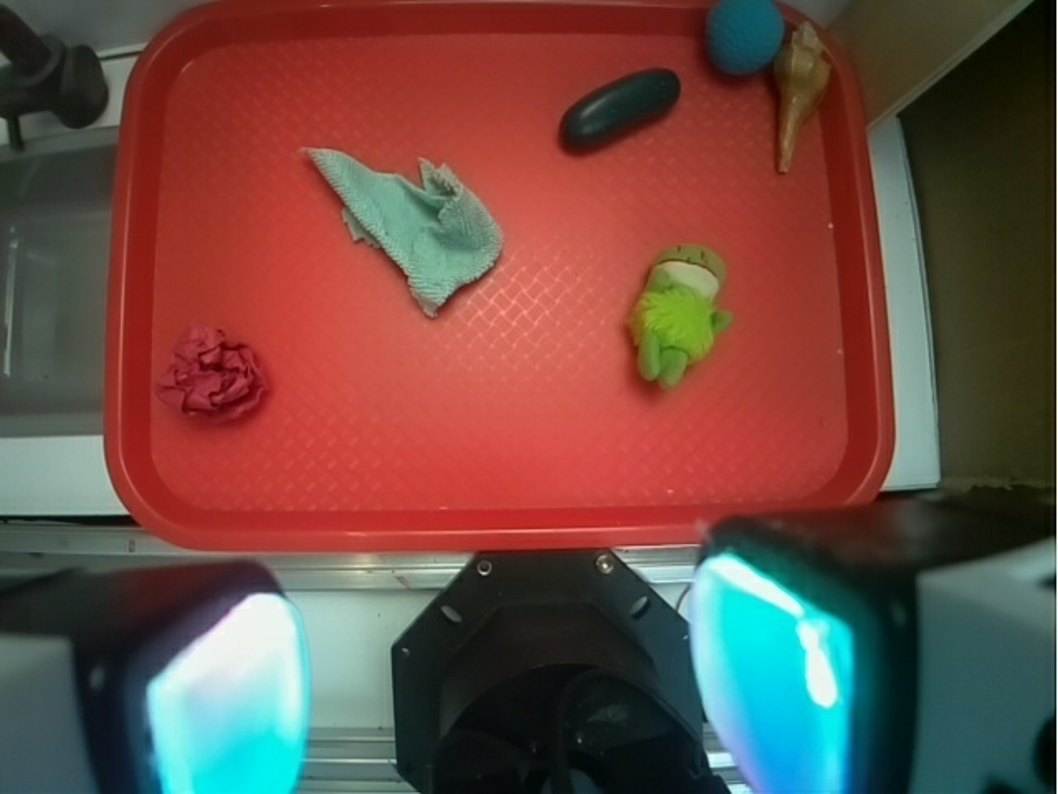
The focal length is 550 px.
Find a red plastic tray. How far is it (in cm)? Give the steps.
Location: (496, 488)
Edge pixels: (111, 275), (880, 275)
Size in the image = 880 - 111 = 769 px
True size ≈ 39.7 cm
Distance from the camera = focal length × true size / size in the image = 550 × 39.7 / 769 = 28.4 cm
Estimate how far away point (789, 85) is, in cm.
28.0
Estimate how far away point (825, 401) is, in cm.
28.5
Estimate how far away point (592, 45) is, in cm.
29.4
